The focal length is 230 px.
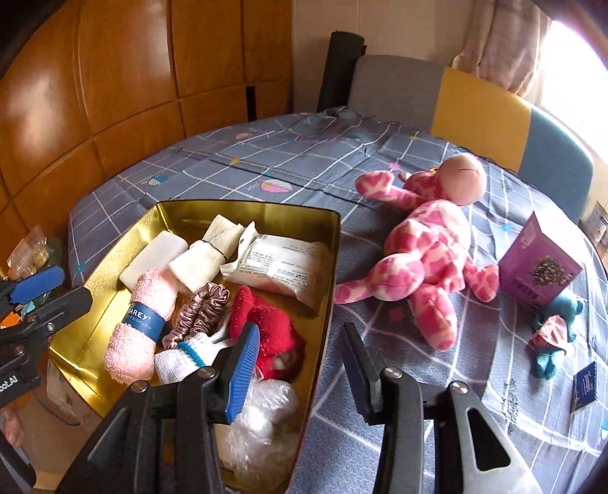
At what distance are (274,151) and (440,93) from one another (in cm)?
67.6

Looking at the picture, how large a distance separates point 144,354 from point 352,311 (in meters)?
0.207

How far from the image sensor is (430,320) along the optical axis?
0.589 ft

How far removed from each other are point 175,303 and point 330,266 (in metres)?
0.179

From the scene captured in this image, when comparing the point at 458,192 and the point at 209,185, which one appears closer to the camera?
the point at 458,192

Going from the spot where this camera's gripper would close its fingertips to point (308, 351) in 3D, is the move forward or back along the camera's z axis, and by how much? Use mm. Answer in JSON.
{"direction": "forward", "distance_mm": 68}

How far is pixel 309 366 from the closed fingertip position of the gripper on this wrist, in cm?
7.8

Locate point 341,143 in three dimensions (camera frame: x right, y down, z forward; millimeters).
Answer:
(108, -313, 532)

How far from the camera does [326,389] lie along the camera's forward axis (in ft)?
0.585

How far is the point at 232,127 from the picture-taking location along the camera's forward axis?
728 millimetres

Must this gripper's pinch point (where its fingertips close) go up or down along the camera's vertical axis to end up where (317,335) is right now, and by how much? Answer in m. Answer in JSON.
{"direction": "down", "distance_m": 0.028}

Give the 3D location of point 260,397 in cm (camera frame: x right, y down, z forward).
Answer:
(-2.6, 8.8, 13.7)

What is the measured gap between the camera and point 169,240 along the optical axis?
275 mm

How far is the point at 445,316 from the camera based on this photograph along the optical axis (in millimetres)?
171

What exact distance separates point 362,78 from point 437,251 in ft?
3.060

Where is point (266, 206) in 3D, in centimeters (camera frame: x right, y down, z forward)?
(-3.9, -7.2, 28.1)

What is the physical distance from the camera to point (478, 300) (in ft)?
0.763

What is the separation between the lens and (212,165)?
0.491 metres

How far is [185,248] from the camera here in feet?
0.908

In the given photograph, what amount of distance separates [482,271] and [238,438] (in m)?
0.311

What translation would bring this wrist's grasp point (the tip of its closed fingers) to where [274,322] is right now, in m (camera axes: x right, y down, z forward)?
(-0.020, 0.006, 0.042)

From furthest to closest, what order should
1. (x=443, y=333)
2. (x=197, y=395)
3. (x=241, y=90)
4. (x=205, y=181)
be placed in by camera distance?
1. (x=241, y=90)
2. (x=205, y=181)
3. (x=443, y=333)
4. (x=197, y=395)

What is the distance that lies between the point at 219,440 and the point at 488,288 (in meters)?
0.316

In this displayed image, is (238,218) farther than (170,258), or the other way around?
(238,218)

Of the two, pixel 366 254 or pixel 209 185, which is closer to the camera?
pixel 366 254

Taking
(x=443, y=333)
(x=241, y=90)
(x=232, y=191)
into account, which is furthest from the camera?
(x=241, y=90)

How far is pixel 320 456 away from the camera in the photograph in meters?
0.136
